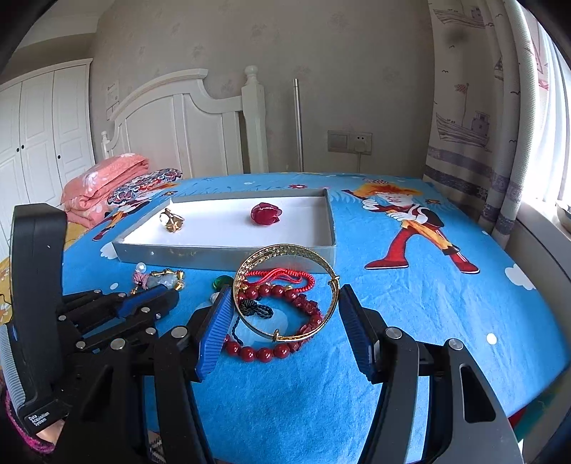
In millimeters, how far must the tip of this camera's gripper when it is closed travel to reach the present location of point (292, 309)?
54

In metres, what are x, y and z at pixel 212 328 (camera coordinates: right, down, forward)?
(-0.031, 0.038, 0.081)

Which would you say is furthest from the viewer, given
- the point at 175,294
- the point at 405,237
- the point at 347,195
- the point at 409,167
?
the point at 409,167

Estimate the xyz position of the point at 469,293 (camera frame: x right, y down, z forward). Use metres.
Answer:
(0.184, 0.058, 0.161)

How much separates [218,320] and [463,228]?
0.369m

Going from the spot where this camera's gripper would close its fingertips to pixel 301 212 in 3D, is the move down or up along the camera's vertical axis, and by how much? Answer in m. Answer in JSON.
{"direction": "up", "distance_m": 0.072}

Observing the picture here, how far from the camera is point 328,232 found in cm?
26.3

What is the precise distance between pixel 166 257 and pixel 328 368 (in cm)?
20.6

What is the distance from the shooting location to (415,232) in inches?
10.75

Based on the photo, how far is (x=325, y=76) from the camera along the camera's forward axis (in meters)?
0.683

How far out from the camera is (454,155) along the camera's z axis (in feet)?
1.337

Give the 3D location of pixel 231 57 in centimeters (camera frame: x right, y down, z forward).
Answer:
(-25.4, -82.0, 74.0)

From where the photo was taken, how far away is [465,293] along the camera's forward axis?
0.529 feet

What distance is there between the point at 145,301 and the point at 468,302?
28.8 cm

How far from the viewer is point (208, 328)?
3.11 inches

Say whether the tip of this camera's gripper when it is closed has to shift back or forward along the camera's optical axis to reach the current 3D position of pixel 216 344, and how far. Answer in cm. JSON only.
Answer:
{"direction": "back", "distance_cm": 4.6}

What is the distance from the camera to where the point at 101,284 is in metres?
0.206

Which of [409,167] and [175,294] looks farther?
[409,167]

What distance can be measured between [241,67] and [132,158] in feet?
2.673

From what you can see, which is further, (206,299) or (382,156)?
(382,156)

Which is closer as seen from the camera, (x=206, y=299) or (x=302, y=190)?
(x=206, y=299)

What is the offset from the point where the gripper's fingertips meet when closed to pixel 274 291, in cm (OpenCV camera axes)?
(-1.2, 1.1, 5.6)

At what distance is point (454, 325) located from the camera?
13.5 centimetres

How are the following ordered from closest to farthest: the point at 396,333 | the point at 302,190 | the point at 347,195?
1. the point at 396,333
2. the point at 302,190
3. the point at 347,195

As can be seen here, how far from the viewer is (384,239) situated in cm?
26.2

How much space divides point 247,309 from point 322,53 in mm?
920

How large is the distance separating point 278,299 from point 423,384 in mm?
138
